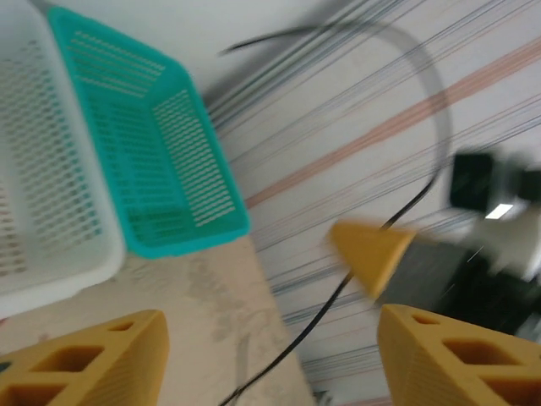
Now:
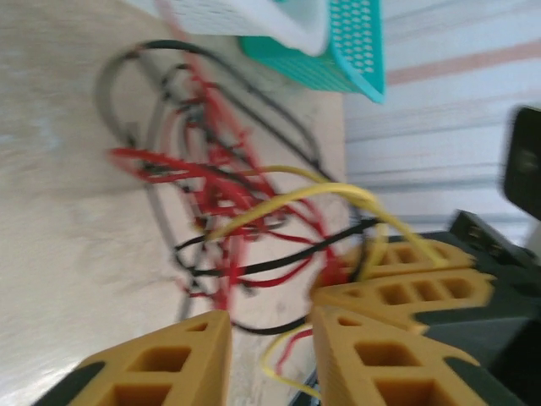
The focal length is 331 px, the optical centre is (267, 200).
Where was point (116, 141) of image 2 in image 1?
out of view
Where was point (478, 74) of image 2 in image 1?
[340, 167]
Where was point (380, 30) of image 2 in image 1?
[230, 176]
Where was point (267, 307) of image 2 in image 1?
out of view
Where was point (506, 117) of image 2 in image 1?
[374, 194]
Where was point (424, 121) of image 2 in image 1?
[316, 214]
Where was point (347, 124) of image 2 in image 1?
[259, 233]
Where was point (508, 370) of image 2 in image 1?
out of view
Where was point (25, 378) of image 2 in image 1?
out of view
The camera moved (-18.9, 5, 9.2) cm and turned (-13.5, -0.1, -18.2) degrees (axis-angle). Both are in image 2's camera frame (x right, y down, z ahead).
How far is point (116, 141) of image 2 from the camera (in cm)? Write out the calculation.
In image 1: out of view, so can't triangulate
Estimated depth ≈ 20.8 cm
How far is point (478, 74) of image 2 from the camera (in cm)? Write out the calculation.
In image 1: (340, 167)
Lens distortion: small
Corrected for the turn = (340, 167) rotated by (13.5, 0.1, 18.2) degrees = (363, 113)
Disparity in x = 363 − 478 = -115 px
Pixels from centre = 363 − 267 = 96 px
Depth = (focal length × move right − pixels from centre × move ahead) ÷ disparity = (331 × (-18.9) − 96 × 9.2) ÷ (-115) = (-6255.9 − 883.2) ÷ (-115) = -7139.1 ÷ (-115) = 62.1 cm
